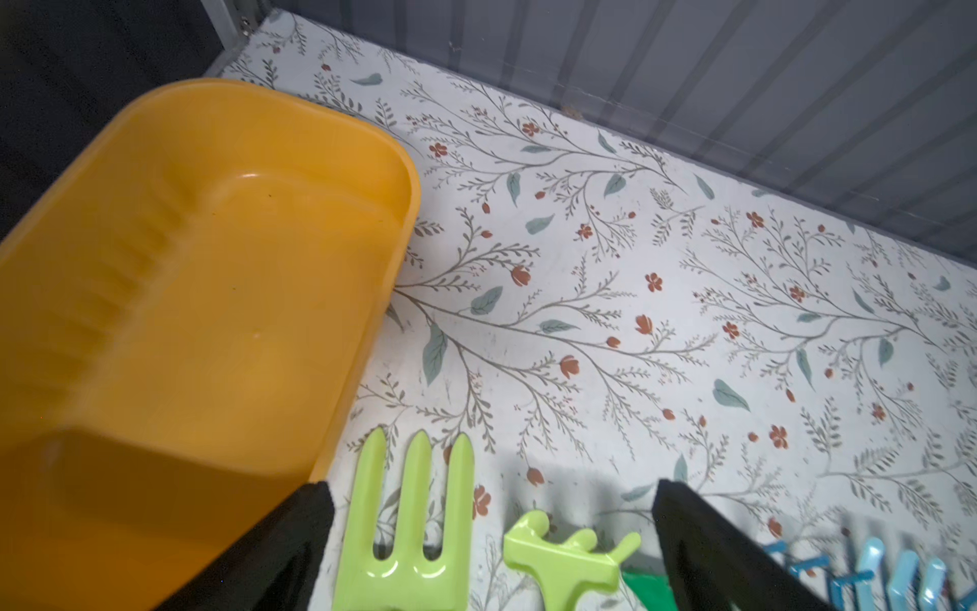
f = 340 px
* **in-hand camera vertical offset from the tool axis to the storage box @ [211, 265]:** 7 millimetres up.
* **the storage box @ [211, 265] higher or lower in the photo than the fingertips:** Higher.
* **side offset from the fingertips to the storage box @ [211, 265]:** 183 millimetres left.
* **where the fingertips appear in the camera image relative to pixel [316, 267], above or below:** Below.
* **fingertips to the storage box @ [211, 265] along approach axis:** 153 millimetres.
